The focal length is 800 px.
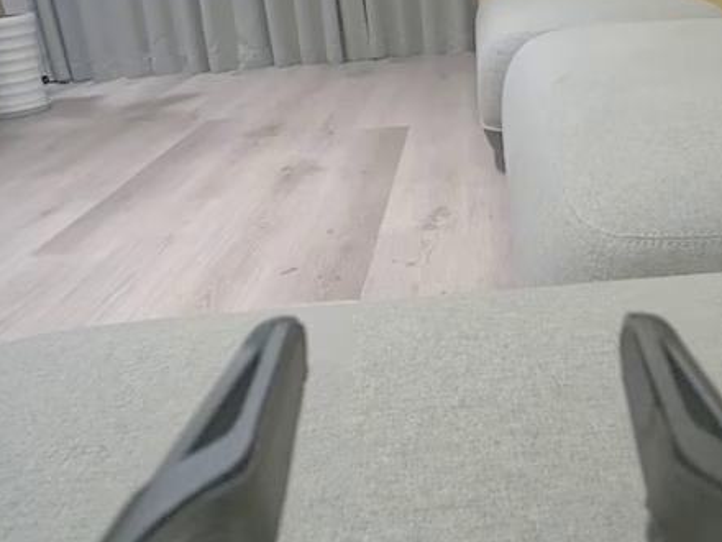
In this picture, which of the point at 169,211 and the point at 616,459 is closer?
the point at 616,459

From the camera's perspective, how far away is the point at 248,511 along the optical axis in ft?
0.261

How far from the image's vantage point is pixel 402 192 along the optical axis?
1836 mm

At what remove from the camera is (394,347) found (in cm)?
39.4

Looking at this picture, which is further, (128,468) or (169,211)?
(169,211)

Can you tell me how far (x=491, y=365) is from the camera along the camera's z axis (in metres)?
0.360

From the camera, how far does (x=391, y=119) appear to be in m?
2.507

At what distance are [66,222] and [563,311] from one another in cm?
169.2

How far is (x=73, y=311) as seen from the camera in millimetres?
1448

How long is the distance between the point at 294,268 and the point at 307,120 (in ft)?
4.052

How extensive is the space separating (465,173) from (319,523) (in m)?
1.677

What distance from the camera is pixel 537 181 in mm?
833

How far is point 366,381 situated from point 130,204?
5.632 feet

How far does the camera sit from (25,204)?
6.810ft

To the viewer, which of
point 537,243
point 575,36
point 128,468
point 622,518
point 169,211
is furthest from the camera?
point 169,211

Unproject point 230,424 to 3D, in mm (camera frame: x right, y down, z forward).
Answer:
(-14, 17, 90)

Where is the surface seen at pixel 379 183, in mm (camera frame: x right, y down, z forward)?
(48, -209, 1903)

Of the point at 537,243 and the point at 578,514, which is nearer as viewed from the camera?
the point at 578,514

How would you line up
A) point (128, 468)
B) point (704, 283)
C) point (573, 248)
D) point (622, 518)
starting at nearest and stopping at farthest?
1. point (622, 518)
2. point (128, 468)
3. point (704, 283)
4. point (573, 248)

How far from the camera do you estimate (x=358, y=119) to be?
2551 millimetres

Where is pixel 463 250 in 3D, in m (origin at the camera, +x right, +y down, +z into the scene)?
(0.192, -0.039, 1.474)

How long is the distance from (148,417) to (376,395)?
0.103m

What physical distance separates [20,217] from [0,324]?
0.614 metres
